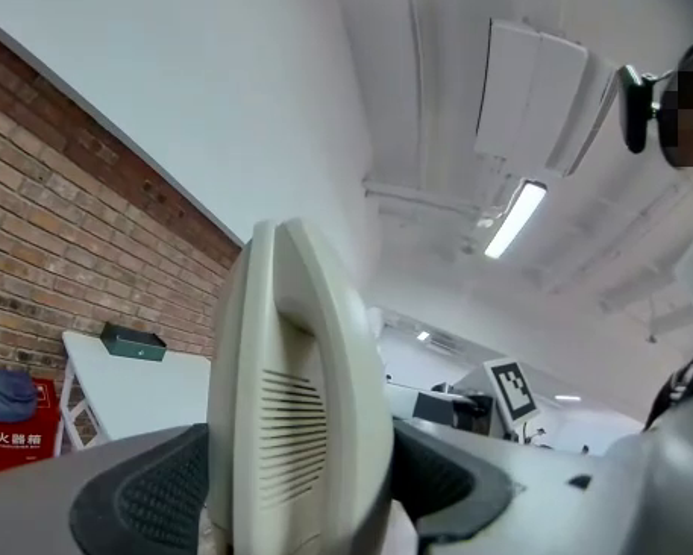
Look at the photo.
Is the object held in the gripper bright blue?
No, it's cream-coloured.
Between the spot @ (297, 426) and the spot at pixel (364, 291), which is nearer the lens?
the spot @ (297, 426)
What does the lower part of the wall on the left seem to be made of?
It seems to be made of bricks.
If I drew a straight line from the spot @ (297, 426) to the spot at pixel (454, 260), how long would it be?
3.91 meters
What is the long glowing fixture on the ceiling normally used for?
It is normally used to light up the room.
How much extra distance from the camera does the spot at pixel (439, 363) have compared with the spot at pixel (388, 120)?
2.88 meters
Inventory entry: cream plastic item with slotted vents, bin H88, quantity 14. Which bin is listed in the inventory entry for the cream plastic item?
The item is listed in bin H88.
